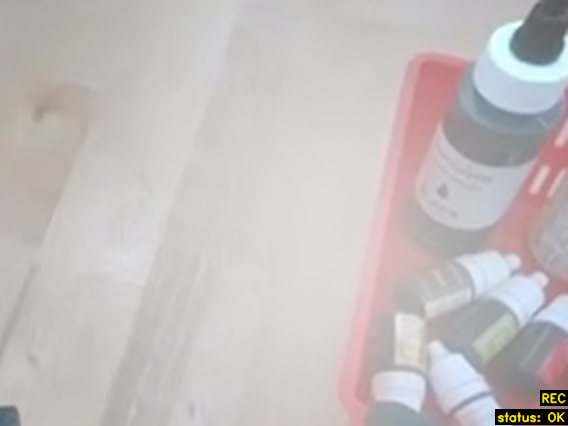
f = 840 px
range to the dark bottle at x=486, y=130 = 11.4 inches
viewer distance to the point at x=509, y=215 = 14.1 inches
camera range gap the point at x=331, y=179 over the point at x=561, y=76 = 3.6 inches
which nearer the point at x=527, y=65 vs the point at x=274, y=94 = The point at x=527, y=65
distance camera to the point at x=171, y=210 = 13.7 inches
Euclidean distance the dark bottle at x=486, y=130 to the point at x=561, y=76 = 1.0 inches
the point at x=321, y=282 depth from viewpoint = 13.3 inches
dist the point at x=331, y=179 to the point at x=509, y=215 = 2.8 inches
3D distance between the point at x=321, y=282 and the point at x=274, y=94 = 3.9 inches
